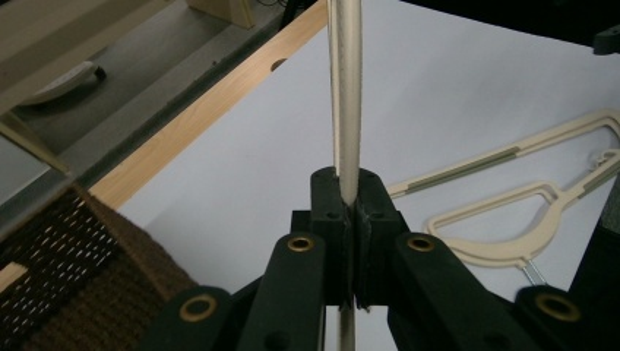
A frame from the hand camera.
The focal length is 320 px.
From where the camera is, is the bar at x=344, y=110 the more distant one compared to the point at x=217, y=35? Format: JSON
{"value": false}

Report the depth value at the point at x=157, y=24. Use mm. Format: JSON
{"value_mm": 1927}

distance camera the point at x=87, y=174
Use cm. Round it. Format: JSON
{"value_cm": 134}

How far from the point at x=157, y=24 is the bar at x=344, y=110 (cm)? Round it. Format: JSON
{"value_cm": 227}

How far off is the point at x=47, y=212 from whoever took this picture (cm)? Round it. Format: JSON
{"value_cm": 32}

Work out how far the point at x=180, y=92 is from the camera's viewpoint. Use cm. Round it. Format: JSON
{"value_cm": 153}

